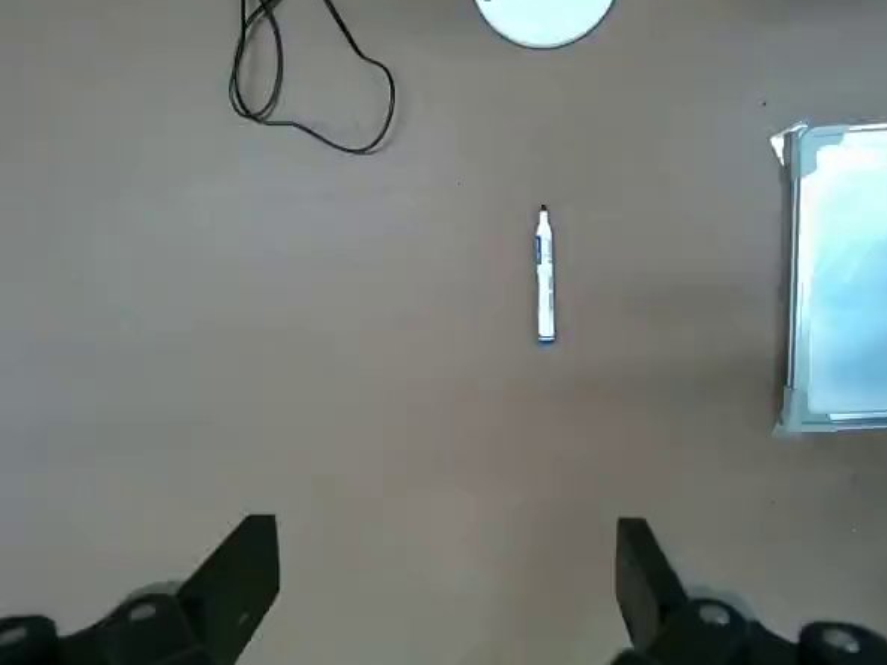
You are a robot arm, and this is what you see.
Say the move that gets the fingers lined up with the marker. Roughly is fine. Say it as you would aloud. six centimetres to the right; ten centimetres up
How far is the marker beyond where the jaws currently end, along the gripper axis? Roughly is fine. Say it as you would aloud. forty-three centimetres
